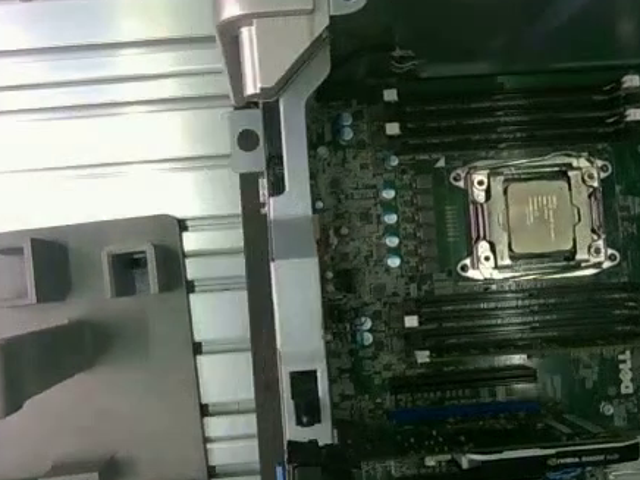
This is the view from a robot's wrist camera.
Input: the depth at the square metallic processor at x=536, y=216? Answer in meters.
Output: 0.363 m
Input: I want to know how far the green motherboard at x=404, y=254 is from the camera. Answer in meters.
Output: 0.362 m
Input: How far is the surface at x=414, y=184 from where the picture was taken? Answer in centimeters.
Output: 36.4 cm
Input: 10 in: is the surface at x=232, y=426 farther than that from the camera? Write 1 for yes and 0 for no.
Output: 1
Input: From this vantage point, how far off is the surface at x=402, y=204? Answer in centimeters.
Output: 36.3 cm
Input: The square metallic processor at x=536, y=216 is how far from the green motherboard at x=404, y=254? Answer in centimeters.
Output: 8.4 cm
